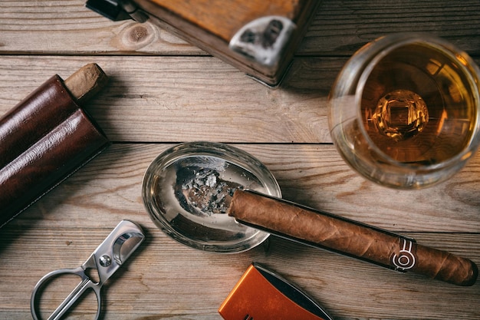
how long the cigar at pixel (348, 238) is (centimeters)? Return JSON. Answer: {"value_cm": 14.1}
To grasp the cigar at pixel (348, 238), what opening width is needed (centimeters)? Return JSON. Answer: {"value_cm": 1.9}
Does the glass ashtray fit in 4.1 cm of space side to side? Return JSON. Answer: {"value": false}
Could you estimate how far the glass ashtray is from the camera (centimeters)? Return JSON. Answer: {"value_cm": 36.8}
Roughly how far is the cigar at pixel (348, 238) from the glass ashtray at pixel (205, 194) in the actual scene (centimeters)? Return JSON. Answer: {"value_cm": 8.7}
